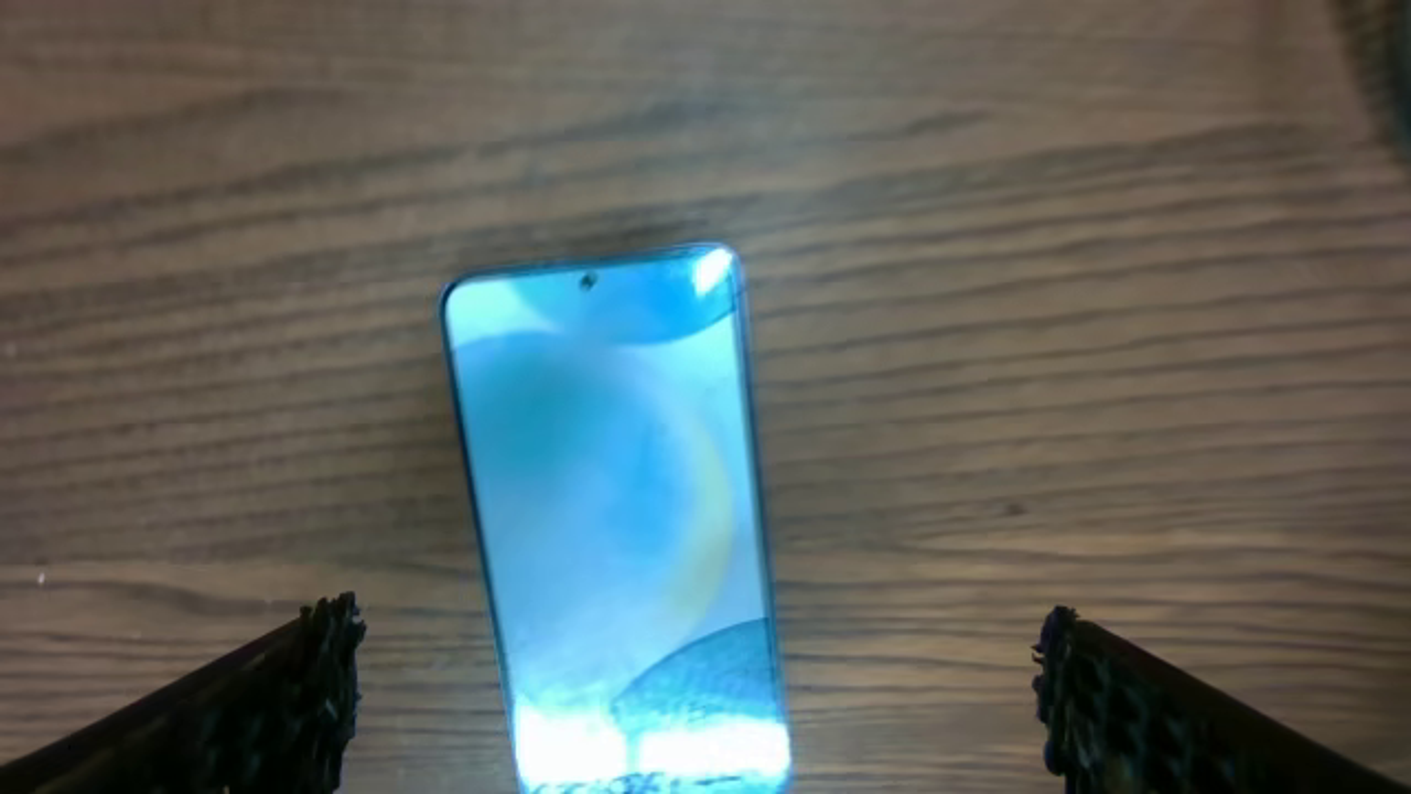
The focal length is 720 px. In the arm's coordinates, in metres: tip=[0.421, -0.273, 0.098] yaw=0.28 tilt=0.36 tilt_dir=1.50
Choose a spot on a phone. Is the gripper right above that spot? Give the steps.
Phone: pixel (618, 508)
Where the gripper would land: (657, 484)
Error right in the picture ≈ -0.010 m
Error up in the picture ≈ -0.006 m
Picture right, in the arm's axes = (cos(yaw), sin(yaw)) = (cos(0.28), sin(0.28)) = (0.961, 0.276)
Picture up, in the arm's axes = (-sin(yaw), cos(yaw)) = (-0.276, 0.961)
Move = error right × picture right + error up × picture up = -0.010 × (0.961, 0.276) + (-0.006) × (-0.276, 0.961) = (-0.008, -0.009) m
Goal = tip + move = (0.421, -0.273) + (-0.008, -0.009) = (0.413, -0.282) m
Distance to move = √((-0.008)² + (-0.009)²) = 0.012 m
Lined up (within 0.02 m)? 0.012 < 0.02, so yes
